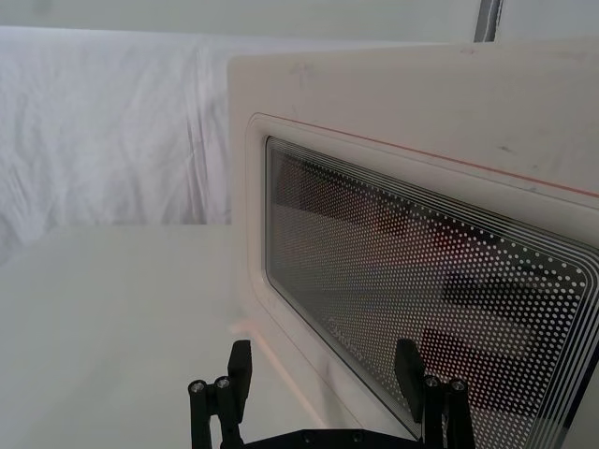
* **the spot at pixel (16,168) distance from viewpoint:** 648 mm.
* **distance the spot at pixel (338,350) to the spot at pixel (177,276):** 293 mm.
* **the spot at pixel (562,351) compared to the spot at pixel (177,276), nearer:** The spot at pixel (562,351).
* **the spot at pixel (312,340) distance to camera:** 276 mm.
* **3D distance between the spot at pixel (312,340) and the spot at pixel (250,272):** 100 mm.
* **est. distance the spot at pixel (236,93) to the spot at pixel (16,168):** 568 mm.
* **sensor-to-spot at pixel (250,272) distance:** 348 mm.
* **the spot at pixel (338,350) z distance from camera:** 252 mm.
